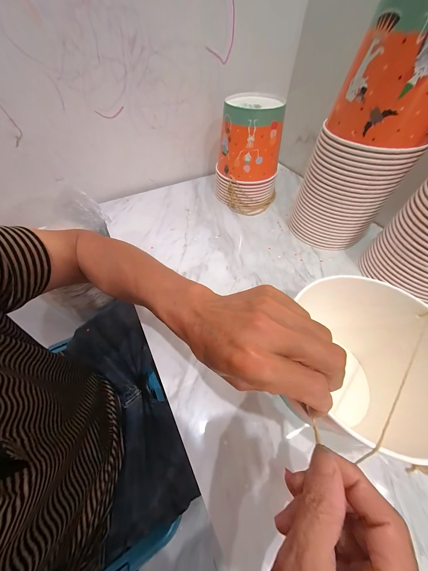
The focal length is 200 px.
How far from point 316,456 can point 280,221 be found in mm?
472

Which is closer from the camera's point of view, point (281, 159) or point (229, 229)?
point (229, 229)

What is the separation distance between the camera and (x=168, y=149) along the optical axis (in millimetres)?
548

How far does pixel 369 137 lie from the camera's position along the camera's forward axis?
291 millimetres

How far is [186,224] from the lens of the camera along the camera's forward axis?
49.2 cm

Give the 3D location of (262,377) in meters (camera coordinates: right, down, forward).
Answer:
(0.031, 0.058, 0.127)

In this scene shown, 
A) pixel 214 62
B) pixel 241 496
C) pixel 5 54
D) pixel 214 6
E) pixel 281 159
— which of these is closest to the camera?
pixel 241 496

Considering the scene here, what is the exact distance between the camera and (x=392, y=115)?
265mm

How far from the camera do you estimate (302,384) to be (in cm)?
12.7

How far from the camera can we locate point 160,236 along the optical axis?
477 millimetres

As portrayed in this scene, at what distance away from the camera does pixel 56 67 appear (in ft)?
1.235

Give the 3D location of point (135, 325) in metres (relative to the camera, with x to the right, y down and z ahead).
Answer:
(-0.207, 0.105, 0.528)

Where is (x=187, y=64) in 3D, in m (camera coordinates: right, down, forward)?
(-0.057, -0.480, 0.435)

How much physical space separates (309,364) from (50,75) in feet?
2.100

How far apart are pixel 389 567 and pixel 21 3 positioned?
73.3 cm

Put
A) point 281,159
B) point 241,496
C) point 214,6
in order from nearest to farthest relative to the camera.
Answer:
point 241,496 < point 214,6 < point 281,159

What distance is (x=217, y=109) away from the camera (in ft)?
1.626

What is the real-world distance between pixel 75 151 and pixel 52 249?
36.8 centimetres

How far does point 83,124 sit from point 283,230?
516 millimetres

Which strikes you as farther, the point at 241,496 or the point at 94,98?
the point at 94,98

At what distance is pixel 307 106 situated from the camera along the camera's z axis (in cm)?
52.0

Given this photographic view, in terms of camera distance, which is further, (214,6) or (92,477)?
(214,6)

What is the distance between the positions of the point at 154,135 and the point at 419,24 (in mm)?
496
